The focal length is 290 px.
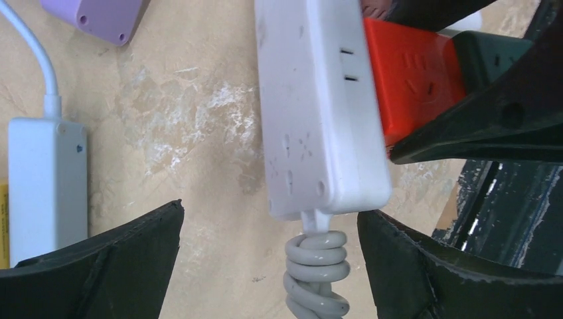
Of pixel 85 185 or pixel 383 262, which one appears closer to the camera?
pixel 383 262

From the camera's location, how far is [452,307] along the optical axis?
0.221ft

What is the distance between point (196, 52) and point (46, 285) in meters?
0.223

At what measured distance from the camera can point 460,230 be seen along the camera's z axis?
0.297 m

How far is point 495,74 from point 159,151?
24.1 centimetres

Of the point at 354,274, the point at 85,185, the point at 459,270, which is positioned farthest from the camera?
the point at 354,274

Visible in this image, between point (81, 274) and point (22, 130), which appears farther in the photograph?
point (22, 130)

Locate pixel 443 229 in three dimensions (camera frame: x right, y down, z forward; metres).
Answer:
(0.164, 0.071, 0.296)

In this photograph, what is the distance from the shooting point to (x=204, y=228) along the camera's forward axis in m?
0.252

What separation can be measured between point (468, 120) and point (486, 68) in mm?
66

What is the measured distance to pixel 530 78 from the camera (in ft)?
0.238

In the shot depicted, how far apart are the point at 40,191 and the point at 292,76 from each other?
18.4 cm

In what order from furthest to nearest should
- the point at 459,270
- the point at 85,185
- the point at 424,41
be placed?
the point at 85,185
the point at 424,41
the point at 459,270

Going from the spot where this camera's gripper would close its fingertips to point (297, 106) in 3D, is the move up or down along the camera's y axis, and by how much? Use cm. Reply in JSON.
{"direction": "up", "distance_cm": 5.0}

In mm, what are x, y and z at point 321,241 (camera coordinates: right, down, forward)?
(16, 35, 124)

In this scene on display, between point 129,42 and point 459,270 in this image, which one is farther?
point 129,42

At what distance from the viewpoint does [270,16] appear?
16.3cm

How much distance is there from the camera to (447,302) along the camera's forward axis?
0.069 metres

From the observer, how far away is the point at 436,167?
11.08 inches

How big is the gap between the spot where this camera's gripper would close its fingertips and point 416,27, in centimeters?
12.3

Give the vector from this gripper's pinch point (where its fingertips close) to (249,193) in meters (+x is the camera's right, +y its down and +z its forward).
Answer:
(-0.025, 0.004, 0.108)

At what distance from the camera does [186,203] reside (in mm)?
249

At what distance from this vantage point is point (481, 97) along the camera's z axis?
92 mm

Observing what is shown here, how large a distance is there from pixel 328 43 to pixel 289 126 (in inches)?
1.62

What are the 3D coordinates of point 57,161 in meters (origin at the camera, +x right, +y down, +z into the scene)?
(-0.154, 0.000, 0.190)

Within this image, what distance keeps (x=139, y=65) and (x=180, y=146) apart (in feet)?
0.249

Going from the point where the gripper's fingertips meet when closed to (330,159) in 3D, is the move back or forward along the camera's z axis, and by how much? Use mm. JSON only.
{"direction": "back", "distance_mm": 39}
